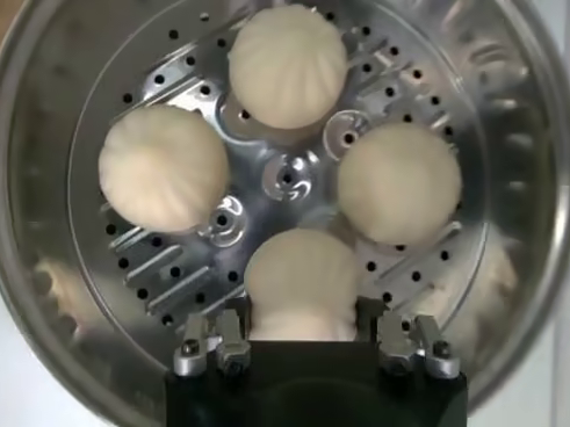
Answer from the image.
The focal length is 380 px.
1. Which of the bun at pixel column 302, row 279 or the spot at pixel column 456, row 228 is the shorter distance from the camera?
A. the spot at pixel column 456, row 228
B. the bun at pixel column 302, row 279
B.
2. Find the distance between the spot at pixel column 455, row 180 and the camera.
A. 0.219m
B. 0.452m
A.
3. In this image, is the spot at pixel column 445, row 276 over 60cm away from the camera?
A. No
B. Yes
A.
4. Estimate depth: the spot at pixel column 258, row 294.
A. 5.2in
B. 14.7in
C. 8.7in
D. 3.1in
C.
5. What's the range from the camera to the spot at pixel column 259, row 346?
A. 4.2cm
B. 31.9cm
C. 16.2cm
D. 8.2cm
C.
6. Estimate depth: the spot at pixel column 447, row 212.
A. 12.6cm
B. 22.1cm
B.
